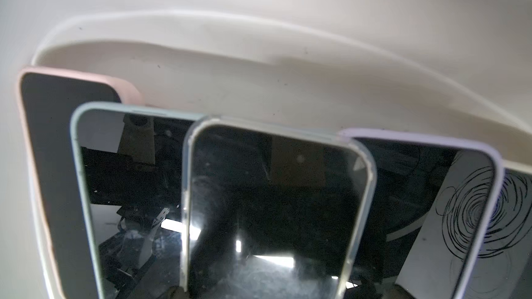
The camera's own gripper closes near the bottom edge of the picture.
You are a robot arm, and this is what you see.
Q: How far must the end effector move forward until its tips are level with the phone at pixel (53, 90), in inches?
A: 1.9 in.
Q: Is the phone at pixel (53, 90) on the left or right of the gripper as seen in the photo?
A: Left.
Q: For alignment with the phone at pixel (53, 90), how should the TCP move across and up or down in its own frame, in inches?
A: Left: 4.7 in, up: 3.1 in.
